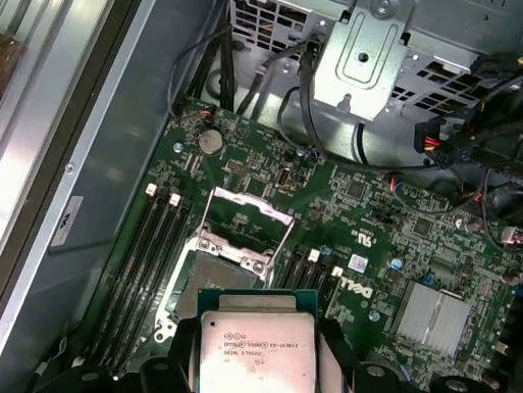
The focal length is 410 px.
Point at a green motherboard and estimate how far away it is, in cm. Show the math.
Position in the image: (378, 260)
Endpoints: (126, 222), (485, 371)
Span in pixels = sqrt((485 - 126)^2 + (371 - 222)^2) = 389 px
Actual span: about 30.2 cm
Distance = focal length * actual span / span in pixels = 410 * 30.2 / 389 = 31.8 cm
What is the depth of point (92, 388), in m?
0.10
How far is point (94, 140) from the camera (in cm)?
19.1
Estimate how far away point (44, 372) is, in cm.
28.7
